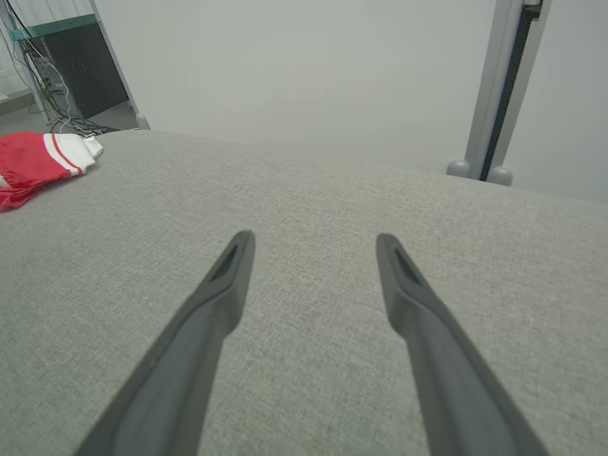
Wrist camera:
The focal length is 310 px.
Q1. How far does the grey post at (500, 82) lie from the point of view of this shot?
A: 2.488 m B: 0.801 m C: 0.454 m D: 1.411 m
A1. C

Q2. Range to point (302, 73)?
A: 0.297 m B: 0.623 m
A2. B

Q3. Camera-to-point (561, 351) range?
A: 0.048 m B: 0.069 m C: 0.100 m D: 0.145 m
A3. D

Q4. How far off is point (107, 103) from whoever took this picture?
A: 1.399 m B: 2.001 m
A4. B

